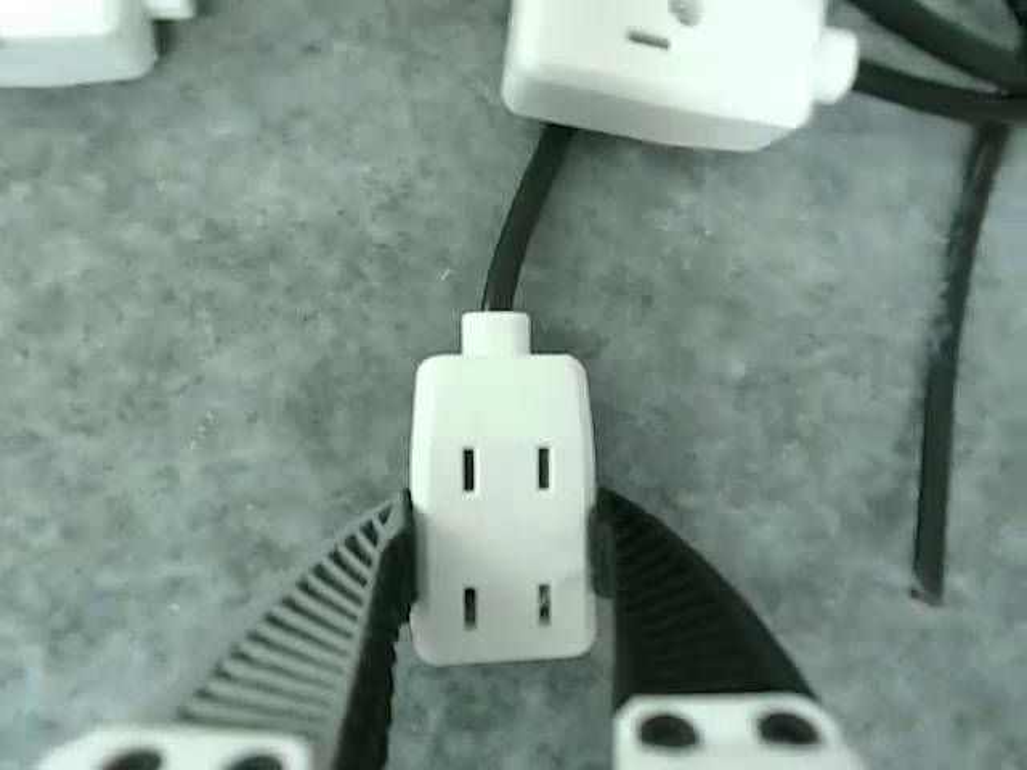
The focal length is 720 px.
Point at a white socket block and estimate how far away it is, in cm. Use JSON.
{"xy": [682, 72], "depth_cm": 11.8}
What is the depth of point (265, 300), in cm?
13.1
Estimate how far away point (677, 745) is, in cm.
7.4
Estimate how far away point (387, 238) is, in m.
0.13
